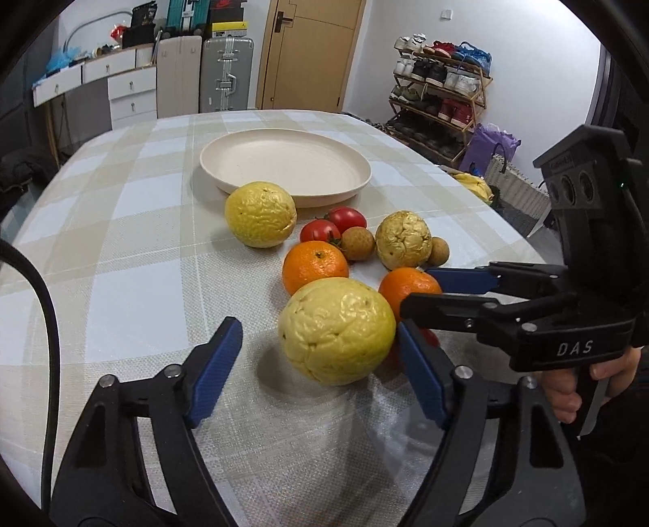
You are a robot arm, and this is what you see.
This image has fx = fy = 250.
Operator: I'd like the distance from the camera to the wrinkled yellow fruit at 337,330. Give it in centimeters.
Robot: 8.9
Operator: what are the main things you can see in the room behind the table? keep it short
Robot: suitcases, white drawers, a door, a rack, bags
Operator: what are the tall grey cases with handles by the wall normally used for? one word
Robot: travel
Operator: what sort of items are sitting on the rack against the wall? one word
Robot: shoes
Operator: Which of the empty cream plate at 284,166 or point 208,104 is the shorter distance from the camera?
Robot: empty cream plate at 284,166
